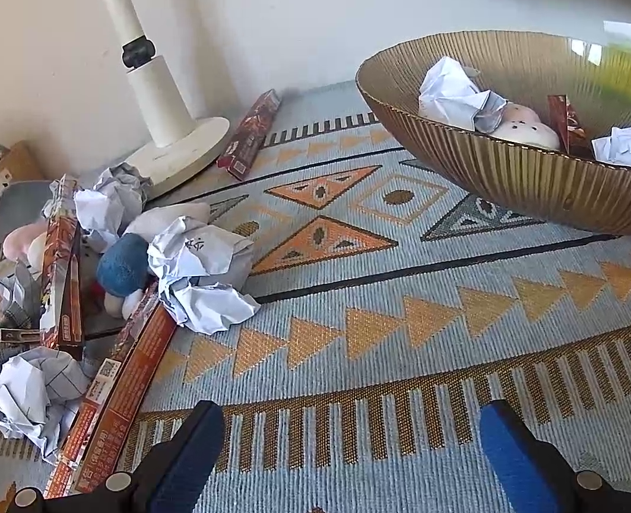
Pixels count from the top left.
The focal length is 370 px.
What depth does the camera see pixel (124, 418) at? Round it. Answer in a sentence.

The z-distance from the camera to pixel (124, 418) is 15 cm.

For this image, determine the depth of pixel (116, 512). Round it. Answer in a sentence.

Looking through the camera, pixel (116, 512) is about 5 cm away.

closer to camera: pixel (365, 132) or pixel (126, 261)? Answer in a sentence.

From the camera's viewpoint, the closer of pixel (365, 132) and pixel (126, 261) is pixel (126, 261).

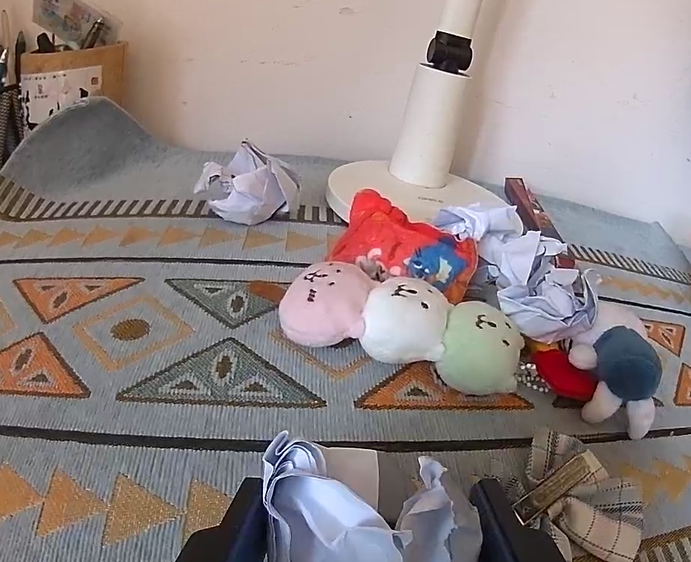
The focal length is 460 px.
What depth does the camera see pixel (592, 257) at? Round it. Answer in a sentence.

The z-distance from the camera to pixel (592, 257) is 37 cm.

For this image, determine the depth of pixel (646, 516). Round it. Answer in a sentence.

Looking through the camera, pixel (646, 516) is about 15 cm away.

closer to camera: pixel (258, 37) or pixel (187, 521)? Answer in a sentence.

From the camera's viewpoint, the closer of pixel (258, 37) and pixel (187, 521) is pixel (187, 521).

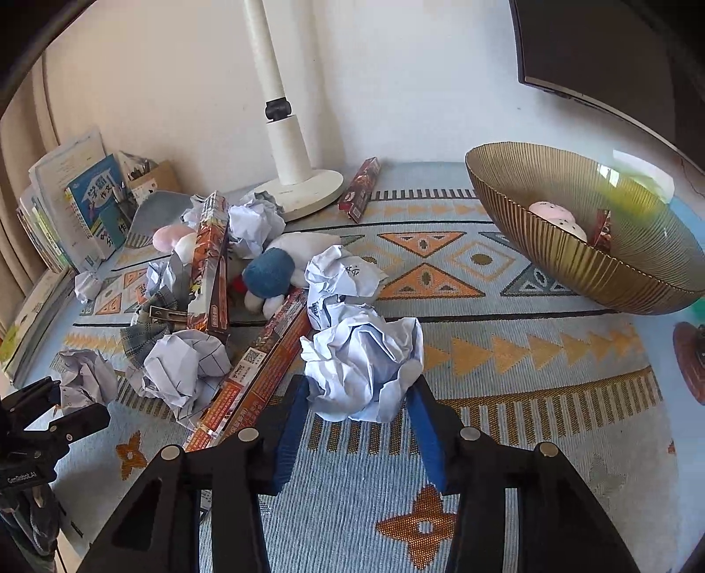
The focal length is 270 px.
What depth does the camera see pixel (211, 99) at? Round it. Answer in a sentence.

The z-distance from the camera to pixel (211, 99) is 30 cm.

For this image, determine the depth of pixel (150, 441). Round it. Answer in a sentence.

Looking through the camera, pixel (150, 441) is about 13 cm away.

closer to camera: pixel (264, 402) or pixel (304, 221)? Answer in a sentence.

From the camera's viewpoint, the closer of pixel (264, 402) and pixel (304, 221) is pixel (264, 402).

